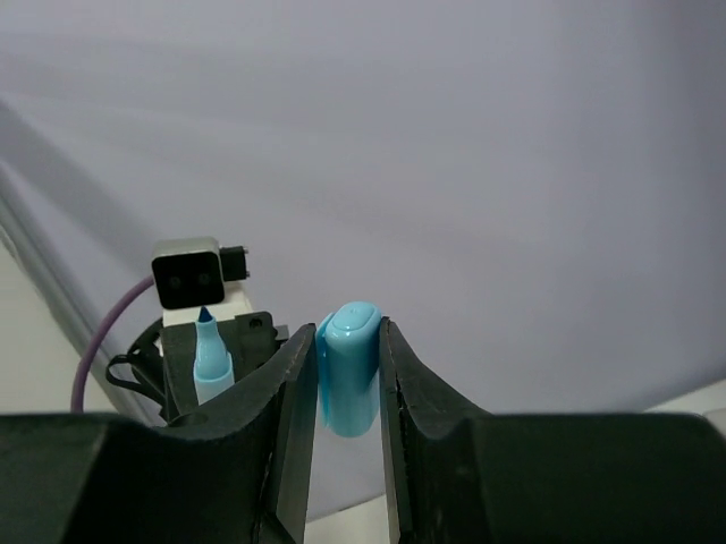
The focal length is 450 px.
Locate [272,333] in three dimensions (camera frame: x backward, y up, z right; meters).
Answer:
(-0.275, -0.036, -0.057)

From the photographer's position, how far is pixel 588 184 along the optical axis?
0.621 m

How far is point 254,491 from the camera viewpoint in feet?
0.211

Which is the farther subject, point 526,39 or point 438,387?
point 526,39

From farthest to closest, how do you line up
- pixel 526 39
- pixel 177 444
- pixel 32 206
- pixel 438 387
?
pixel 32 206 > pixel 526 39 > pixel 438 387 > pixel 177 444

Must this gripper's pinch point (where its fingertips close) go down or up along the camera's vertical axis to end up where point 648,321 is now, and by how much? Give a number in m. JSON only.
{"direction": "down", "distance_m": 0.050}

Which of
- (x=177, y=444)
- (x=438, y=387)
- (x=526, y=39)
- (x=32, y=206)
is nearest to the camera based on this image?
(x=177, y=444)

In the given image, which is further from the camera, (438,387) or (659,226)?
(659,226)

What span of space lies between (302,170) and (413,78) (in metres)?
0.195

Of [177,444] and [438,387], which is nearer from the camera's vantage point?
[177,444]

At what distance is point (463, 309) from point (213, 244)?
457 mm

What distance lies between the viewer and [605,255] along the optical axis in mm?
644

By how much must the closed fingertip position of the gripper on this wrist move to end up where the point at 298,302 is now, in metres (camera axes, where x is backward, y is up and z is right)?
(-0.534, -0.021, -0.095)

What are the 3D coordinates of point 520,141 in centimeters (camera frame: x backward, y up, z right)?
(-61.1, 18.4, 21.2)

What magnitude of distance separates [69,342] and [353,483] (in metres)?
0.510

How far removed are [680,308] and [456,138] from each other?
0.419 metres

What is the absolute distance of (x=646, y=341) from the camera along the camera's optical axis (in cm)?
67.3

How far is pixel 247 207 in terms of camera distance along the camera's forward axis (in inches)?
25.56

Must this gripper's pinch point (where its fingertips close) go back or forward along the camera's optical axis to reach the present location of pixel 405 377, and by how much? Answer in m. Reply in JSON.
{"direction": "back", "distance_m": 0.054}

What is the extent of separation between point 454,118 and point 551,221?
0.660ft

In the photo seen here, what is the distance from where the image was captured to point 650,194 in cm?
62.0

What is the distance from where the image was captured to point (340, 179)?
2.077 ft

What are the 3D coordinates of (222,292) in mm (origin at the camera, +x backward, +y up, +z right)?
(-300, -12, -95)

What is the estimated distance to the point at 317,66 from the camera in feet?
1.954

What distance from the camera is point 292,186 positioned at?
63.8 cm

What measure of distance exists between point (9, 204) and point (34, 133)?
0.117m

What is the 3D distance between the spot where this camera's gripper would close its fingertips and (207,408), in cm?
7.2
